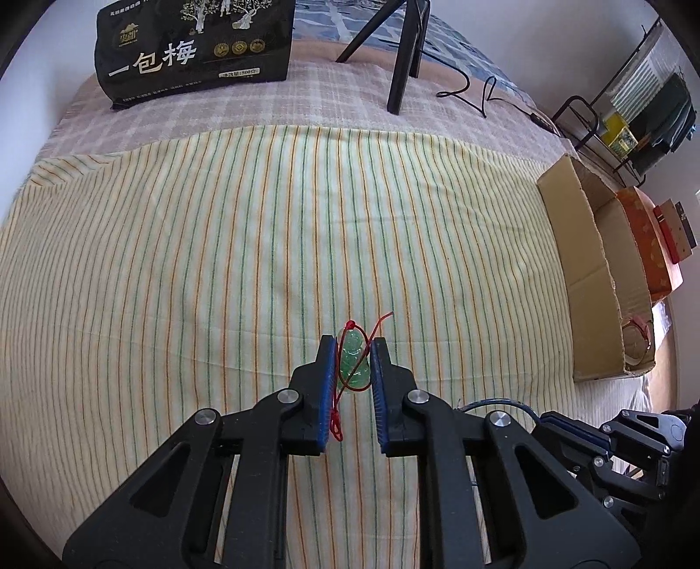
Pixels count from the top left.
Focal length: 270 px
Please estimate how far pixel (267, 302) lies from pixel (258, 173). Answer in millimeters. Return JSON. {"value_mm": 99}
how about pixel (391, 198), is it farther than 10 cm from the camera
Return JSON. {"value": true}
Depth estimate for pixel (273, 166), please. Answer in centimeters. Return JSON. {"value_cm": 18.8}
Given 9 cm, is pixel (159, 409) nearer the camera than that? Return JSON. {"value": false}
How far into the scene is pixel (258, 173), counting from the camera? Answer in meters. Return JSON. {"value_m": 0.183}
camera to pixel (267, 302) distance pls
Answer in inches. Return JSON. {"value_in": 6.0}
